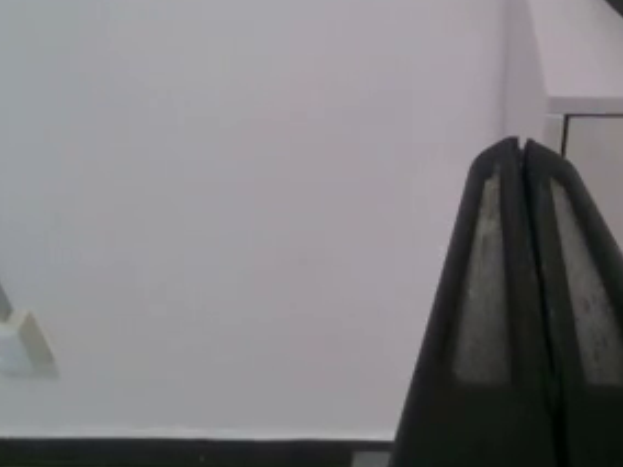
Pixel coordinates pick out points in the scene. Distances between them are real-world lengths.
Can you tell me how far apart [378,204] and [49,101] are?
0.870 ft

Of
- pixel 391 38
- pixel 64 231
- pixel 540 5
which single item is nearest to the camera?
pixel 540 5

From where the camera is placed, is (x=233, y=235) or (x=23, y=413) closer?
(x=233, y=235)

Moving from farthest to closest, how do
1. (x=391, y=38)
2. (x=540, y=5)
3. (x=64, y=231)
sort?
1. (x=64, y=231)
2. (x=391, y=38)
3. (x=540, y=5)

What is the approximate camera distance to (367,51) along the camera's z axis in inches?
20.60

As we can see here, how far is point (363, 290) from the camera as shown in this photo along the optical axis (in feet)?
2.205

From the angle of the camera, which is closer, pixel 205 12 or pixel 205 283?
pixel 205 12

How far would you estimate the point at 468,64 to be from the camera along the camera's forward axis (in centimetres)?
51.4

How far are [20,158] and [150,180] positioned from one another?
0.102 meters

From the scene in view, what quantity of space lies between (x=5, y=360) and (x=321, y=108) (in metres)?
0.427

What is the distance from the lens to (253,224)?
641mm

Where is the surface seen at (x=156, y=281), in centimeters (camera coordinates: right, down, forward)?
(-13.8, 4.3, 70.1)

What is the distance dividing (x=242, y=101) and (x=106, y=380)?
1.247 feet

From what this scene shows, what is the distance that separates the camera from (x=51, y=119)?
602 millimetres

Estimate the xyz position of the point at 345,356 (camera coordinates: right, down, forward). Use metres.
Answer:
(0.035, 0.123, 0.735)

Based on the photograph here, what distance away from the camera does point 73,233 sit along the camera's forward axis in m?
0.676

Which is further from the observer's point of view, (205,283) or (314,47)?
(205,283)

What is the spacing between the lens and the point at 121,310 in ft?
2.399

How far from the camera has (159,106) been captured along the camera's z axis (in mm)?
580

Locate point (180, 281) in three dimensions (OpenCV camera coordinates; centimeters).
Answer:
(-11.6, 4.3, 69.7)

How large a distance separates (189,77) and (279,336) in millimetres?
282

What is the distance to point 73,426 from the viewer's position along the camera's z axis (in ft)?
2.833

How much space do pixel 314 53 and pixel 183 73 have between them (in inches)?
3.98
